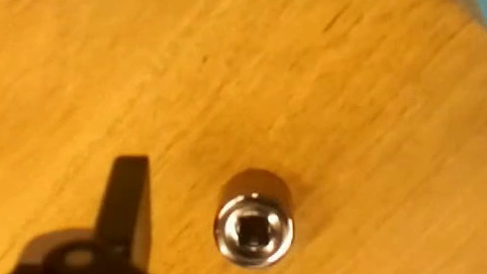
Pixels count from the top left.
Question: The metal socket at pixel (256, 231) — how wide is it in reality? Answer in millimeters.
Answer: Best guess: 26mm.

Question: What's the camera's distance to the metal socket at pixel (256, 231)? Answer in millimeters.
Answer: 245mm, roughly.

